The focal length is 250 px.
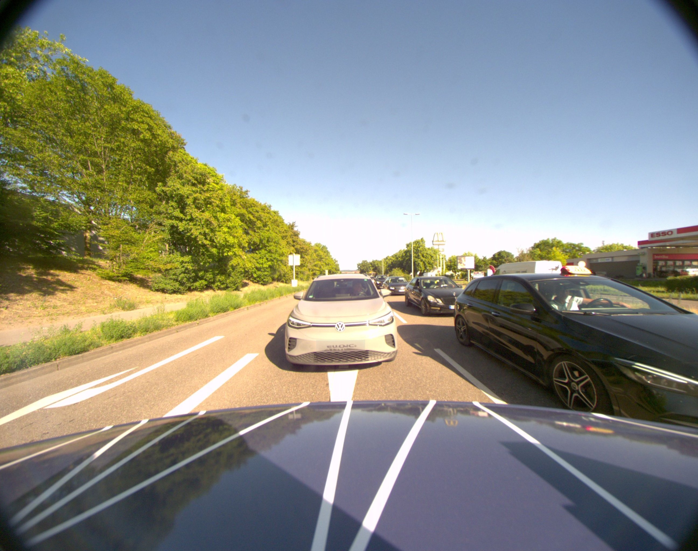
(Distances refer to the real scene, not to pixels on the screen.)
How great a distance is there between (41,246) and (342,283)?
53.4 ft

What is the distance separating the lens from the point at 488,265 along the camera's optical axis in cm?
6308

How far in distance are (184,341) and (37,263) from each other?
11373 mm

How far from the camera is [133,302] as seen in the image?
38.7 feet

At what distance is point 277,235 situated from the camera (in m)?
30.8

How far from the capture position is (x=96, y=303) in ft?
34.4

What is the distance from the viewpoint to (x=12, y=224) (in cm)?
924

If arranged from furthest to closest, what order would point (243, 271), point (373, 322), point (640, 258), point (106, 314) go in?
1. point (640, 258)
2. point (243, 271)
3. point (106, 314)
4. point (373, 322)

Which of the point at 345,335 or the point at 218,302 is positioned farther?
the point at 218,302

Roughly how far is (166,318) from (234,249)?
13215 millimetres

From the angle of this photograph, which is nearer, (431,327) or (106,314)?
(431,327)

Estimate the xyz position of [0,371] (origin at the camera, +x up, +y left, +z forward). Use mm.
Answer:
(-1460, 5485, 3840)

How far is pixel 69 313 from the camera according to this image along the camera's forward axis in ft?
29.7

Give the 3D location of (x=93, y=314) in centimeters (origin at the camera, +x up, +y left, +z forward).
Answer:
(-137, 980, 934)

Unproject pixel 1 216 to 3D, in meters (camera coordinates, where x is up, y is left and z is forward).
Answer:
(2.42, 13.60, 9.55)

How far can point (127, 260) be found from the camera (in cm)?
1397

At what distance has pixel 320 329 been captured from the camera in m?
3.69

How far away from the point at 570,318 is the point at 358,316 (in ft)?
10.9

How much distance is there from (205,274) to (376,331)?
17.0 m

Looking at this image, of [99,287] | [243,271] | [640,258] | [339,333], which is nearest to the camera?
[339,333]

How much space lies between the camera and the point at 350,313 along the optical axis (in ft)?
13.8

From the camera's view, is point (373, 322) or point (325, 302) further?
point (325, 302)

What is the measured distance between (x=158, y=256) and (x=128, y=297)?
513cm
